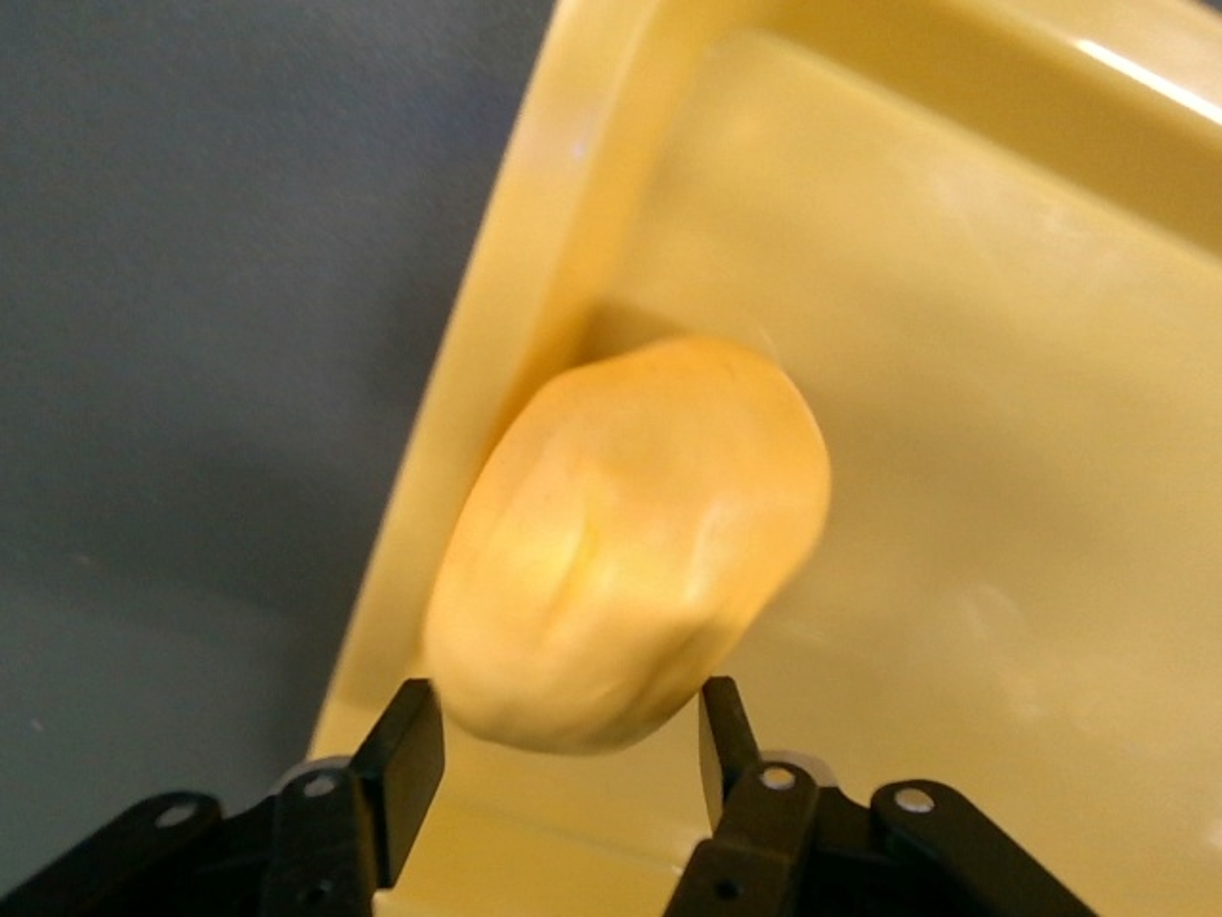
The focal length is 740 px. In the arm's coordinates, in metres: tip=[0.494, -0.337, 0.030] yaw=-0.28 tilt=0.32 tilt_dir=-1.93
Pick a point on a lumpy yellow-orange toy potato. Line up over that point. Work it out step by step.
Lumpy yellow-orange toy potato: pixel (631, 543)
Where the gripper would land: (581, 645)
Offset right in the picture ≈ 0.014 m
Offset up in the picture ≈ 0.063 m
Picture right, in the arm's axes = (cos(yaw), sin(yaw)) = (cos(-0.28), sin(-0.28)) = (0.961, -0.276)
Picture up, in the arm's axes = (-sin(yaw), cos(yaw)) = (0.276, 0.961)
Move = offset right × picture right + offset up × picture up = 0.014 × (0.961, -0.276) + 0.063 × (0.276, 0.961) = (0.031, 0.057) m
Target = tip + move = (0.494, -0.337) + (0.031, 0.057) = (0.525, -0.280) m
Length of the move = √(0.031² + 0.057²) = 0.065 m
Lined up to begin with (within 0.02 m)? 0.065 ≥ 0.02, so no
